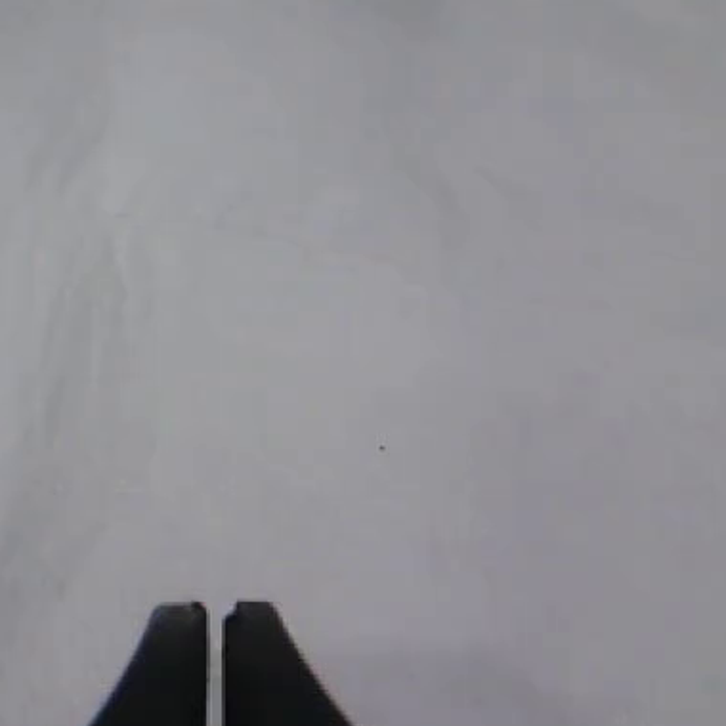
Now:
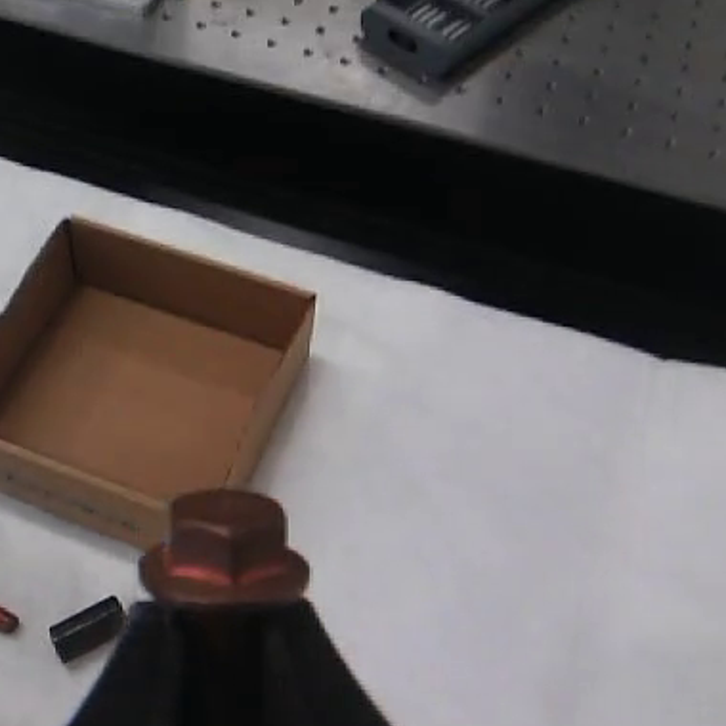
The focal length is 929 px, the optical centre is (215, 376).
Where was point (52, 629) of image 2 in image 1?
out of view
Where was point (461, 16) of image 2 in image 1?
out of view
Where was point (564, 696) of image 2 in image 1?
[96, 48]
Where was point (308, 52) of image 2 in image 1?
out of view
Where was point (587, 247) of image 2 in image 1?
out of view
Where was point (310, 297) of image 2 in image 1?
out of view
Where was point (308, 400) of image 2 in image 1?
out of view
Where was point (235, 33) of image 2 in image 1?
out of view
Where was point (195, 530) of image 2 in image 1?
moved
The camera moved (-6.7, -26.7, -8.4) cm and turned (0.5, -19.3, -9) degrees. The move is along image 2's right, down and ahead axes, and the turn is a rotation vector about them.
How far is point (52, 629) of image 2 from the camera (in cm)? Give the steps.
In image 1: out of view, so can't triangulate
Estimated depth ≈ 43.3 cm
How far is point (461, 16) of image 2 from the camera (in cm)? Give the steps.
In image 1: out of view, so can't triangulate
Estimated depth ≈ 58.8 cm
